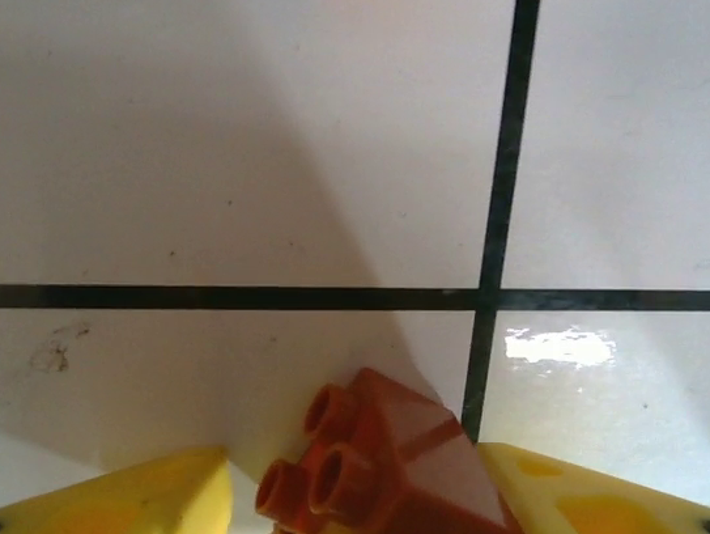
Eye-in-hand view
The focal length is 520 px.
From the lens, pixel x=349, y=309 is about 85 mm away.
Measured point to point, pixel x=432, y=420 and pixel x=666, y=386 are 49 mm apart.
The segment joining pixel x=114, y=522 and pixel x=455, y=208 has a length of 68 mm.
For pixel x=114, y=522 versus pixel x=679, y=343, closer to the camera is pixel x=114, y=522.
The distance from the camera to pixel x=432, y=420 is 80 mm.
The depth of pixel x=455, y=208 is 82 mm.
The 3D distance between pixel x=679, y=343 and pixel x=349, y=309 comes to 61 mm.
